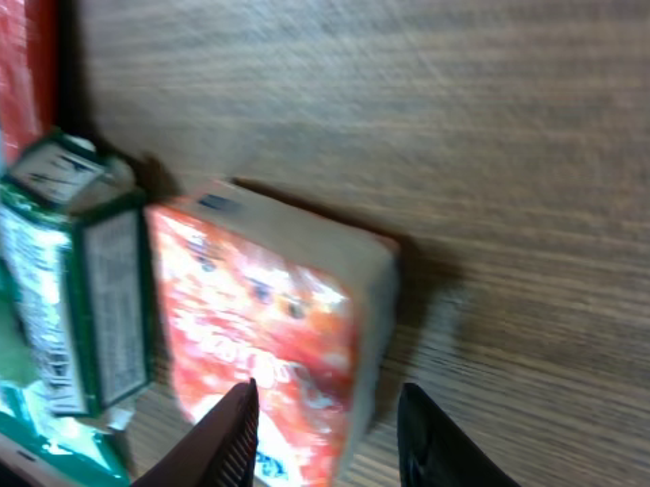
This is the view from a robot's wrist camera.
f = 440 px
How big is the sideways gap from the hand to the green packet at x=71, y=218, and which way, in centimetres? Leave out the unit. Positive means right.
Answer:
-6.9
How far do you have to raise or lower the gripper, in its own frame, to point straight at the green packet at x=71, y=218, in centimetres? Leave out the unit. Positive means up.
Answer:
2.8
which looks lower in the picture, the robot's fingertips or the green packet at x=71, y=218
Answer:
the robot's fingertips
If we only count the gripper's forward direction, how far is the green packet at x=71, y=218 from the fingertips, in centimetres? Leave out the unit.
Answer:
3.7
